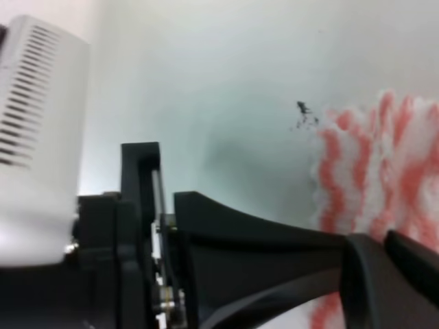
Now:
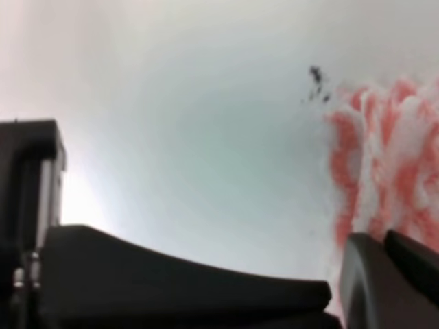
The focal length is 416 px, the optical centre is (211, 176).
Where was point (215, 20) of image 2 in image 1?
[224, 63]
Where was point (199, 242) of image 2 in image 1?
hidden
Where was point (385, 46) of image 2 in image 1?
[355, 88]
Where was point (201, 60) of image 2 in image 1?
[212, 94]
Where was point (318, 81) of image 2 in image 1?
[303, 113]
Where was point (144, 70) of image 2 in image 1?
[165, 99]
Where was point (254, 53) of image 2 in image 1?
[254, 89]
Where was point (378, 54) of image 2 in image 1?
[349, 94]
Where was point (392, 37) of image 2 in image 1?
[360, 81]
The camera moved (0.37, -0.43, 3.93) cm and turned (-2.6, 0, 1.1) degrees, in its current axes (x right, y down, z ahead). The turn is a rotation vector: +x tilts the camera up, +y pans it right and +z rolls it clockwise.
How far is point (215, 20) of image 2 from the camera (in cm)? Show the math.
Match in image 1: (224, 63)
Lens distortion: small
Corrected for the turn = (224, 63) rotated by (2.6, 0, -1.1) degrees = (222, 42)
Disparity in y = 42 - 20 = 22 px
Pixels from centre = 42 - 176 = -134 px
Depth = (focal length * move down - pixels from centre * move ahead) / disparity = (416 * (-0.43) - (-134) * 3.93) / 22 = (-178.88 - (-526.62)) / 22 = 347.74 / 22 = 15.8 cm
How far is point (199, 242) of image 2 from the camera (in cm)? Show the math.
Match in image 1: hidden, so can't triangulate
Depth by eye ~ 18.1 cm
